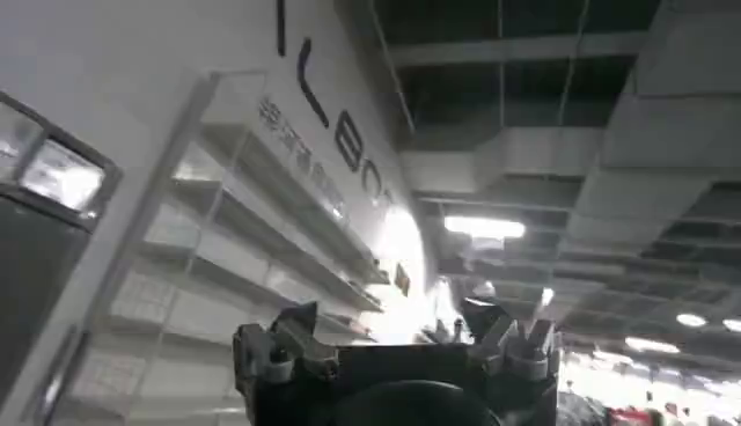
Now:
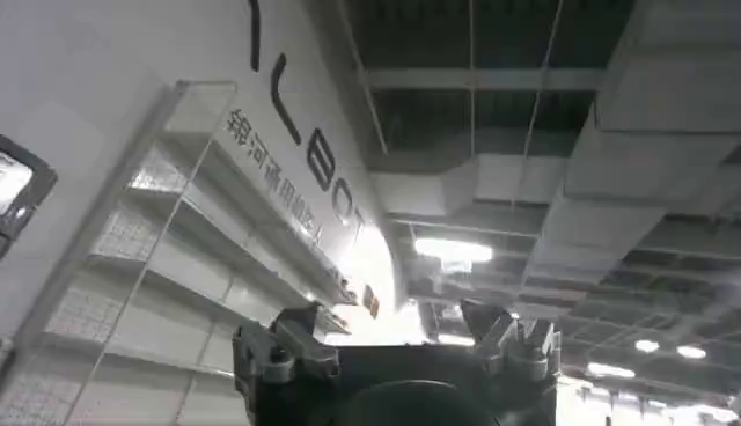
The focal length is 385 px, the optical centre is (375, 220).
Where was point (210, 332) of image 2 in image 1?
[252, 313]
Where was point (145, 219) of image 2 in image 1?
[189, 208]
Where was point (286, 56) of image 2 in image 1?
[311, 40]
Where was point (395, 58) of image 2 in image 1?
[420, 33]
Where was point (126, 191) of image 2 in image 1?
[172, 182]
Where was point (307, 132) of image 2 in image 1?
[334, 114]
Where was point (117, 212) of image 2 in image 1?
[164, 202]
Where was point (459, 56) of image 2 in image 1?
[486, 27]
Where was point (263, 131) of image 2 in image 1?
[292, 116]
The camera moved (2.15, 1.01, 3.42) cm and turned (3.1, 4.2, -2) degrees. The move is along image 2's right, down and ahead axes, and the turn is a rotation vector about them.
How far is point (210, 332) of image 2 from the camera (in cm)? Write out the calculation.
In image 1: (252, 313)
Lens distortion: small
Corrected for the turn = (252, 313) rotated by (-3.1, -4.2, 2) degrees = (214, 333)
Disparity in x = 214 - 210 = 4 px, too small to triangulate
Depth by eye ≈ 251.1 cm
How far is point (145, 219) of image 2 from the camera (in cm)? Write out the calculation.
In image 1: (189, 208)
Lens distortion: small
Corrected for the turn = (189, 208) rotated by (-3.1, -4.2, 2) degrees = (153, 222)
Disparity in x = 153 - 145 = 8 px, too small to triangulate
Depth by eye ≈ 186.4 cm
